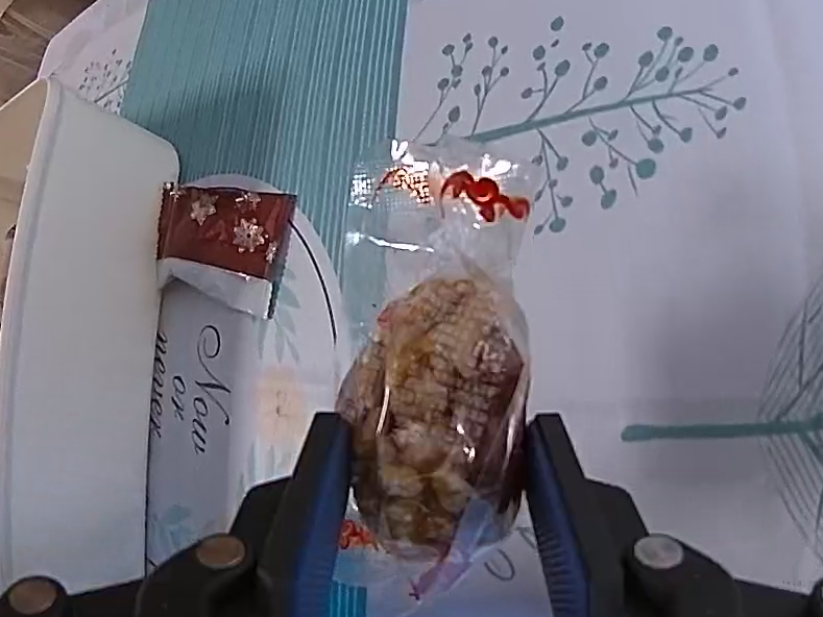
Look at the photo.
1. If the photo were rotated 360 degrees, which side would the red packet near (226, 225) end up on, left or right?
left
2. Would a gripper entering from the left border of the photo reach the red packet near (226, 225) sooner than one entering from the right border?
yes
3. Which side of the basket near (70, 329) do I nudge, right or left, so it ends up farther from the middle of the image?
right
